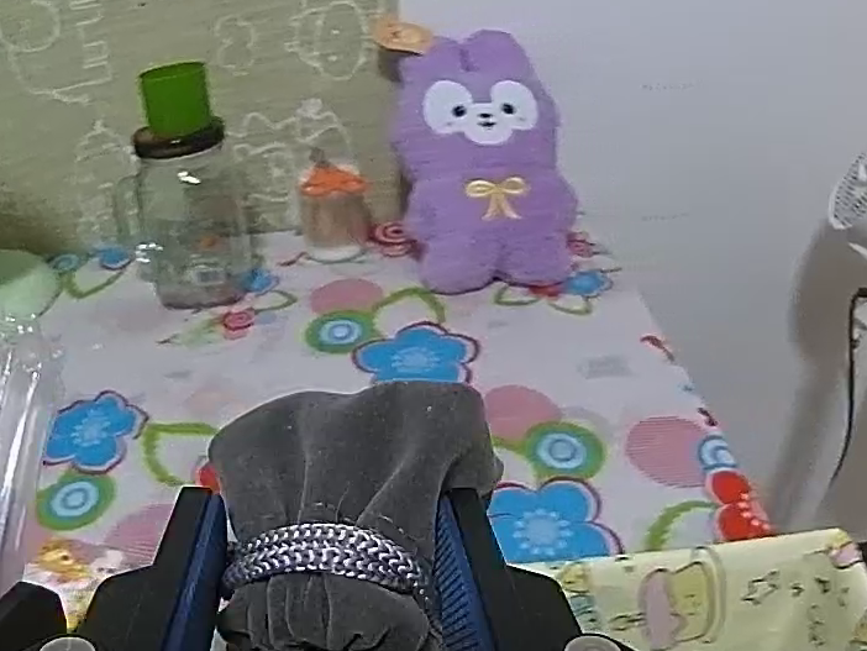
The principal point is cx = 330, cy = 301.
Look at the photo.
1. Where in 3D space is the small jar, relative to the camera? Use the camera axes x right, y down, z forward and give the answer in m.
(0.003, -0.091, 0.621)
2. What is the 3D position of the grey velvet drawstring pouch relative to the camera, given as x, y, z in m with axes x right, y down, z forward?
(0.003, 0.030, 0.107)
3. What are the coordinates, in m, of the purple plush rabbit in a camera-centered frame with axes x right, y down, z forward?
(0.117, -0.106, 0.558)
